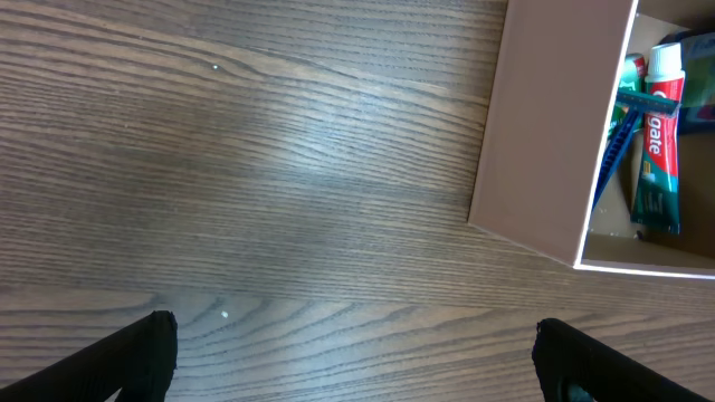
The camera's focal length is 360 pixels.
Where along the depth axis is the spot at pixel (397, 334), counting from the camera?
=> 11.0 inches.
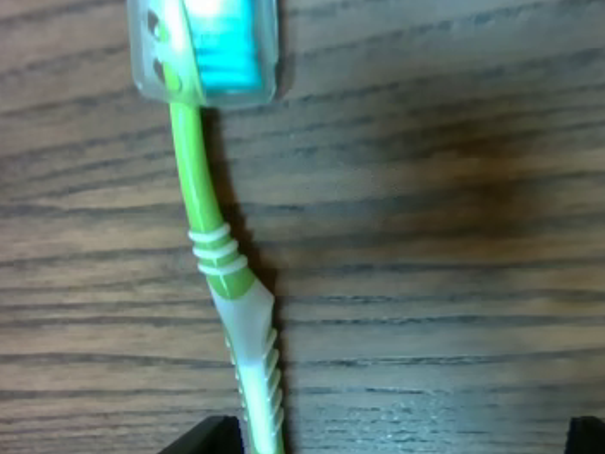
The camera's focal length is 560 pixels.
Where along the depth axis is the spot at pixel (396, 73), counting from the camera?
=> 4.3 inches.
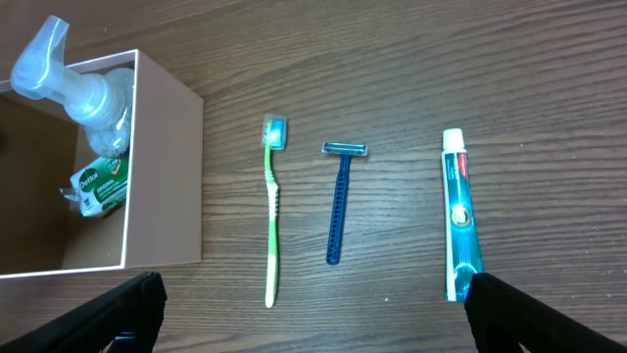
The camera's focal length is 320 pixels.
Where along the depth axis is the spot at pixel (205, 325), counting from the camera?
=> 12.4 inches.
